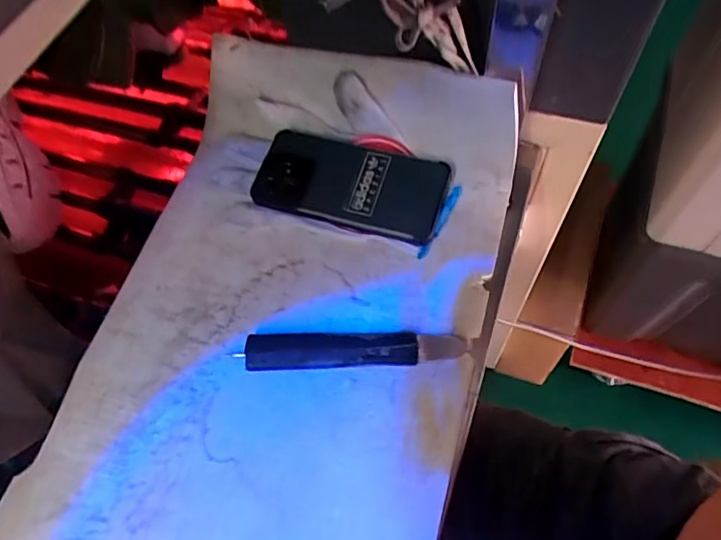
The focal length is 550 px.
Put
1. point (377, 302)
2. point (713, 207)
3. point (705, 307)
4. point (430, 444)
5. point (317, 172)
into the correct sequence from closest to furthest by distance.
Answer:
point (430, 444)
point (377, 302)
point (317, 172)
point (713, 207)
point (705, 307)

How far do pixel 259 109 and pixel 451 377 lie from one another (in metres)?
0.295

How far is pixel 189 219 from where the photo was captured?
0.483 meters

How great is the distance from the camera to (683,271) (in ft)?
2.532

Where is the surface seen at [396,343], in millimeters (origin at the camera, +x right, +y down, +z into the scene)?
(27, 56, 413)

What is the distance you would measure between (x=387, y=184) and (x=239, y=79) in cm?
17.4

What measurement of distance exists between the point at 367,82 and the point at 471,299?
0.206 meters

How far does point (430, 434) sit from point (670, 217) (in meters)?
0.489

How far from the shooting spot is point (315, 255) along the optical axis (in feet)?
1.521

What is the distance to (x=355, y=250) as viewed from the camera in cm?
46.0

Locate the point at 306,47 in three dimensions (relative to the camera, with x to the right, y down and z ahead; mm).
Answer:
(-49, -202, 495)

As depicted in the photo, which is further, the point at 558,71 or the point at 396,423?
the point at 558,71

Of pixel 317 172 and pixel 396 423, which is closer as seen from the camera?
pixel 396 423

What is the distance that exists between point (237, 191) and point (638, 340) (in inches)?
33.44

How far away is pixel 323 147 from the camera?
0.497 m

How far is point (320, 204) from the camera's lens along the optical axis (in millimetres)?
468

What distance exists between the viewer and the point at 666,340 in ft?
3.274

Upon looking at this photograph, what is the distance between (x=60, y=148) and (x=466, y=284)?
0.687m

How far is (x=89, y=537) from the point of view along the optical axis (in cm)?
37.2

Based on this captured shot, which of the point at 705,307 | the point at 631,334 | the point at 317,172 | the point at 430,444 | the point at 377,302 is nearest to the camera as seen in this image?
the point at 430,444

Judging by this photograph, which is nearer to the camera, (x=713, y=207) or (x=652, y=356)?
(x=713, y=207)

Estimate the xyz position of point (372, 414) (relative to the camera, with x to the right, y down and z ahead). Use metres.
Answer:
(0.009, 0.106, 0.400)

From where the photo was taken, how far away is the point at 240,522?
373 millimetres
